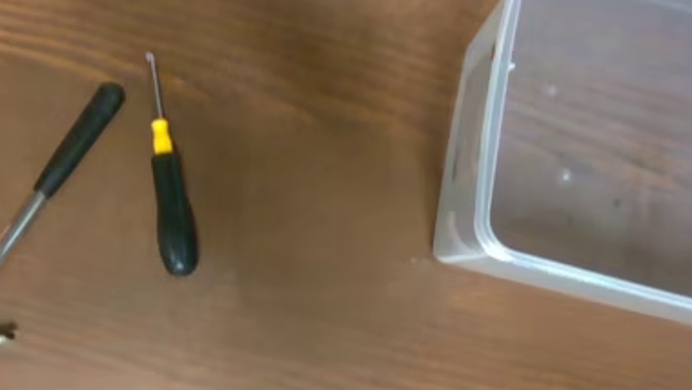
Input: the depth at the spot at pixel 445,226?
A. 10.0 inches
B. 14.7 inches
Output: B
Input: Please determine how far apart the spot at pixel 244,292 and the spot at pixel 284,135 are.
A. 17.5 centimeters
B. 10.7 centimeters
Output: B
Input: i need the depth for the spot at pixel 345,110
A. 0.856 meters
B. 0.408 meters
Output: B
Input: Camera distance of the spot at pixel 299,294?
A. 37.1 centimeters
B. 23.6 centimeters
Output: A
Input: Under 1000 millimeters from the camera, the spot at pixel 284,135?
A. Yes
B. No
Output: A
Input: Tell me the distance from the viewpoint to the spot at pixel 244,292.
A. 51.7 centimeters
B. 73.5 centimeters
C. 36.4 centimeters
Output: C
